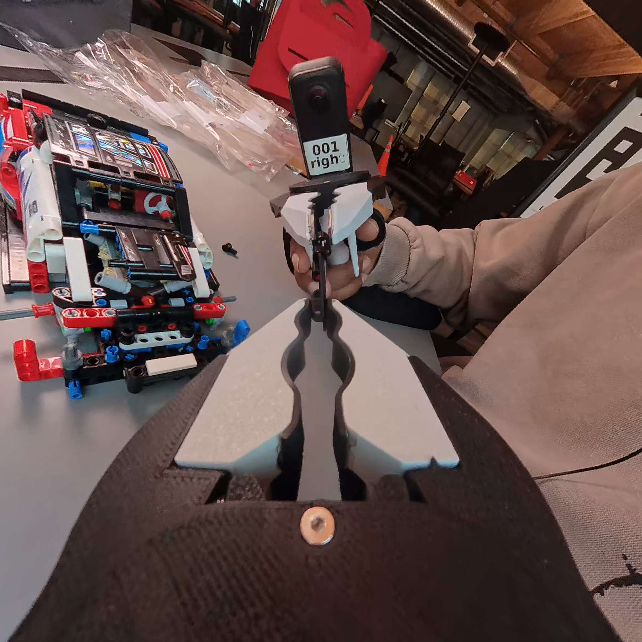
Which one is less deep in the scene, the surface at (59, 351) or the surface at (446, 30)? -> surface at (59, 351)
what is distance between the surface at (298, 267) and the surface at (232, 472)
In m, please. Number only. -> 0.174
which of the surface at (586, 557) and the surface at (532, 347) does the camera see from farther away -> surface at (532, 347)
How far is it from the surface at (392, 359) over to the surface at (586, 557), in m? Number only. -> 0.188
Estimate how far from the lens the surface at (298, 267) is. In m, please. Number only. -> 0.219
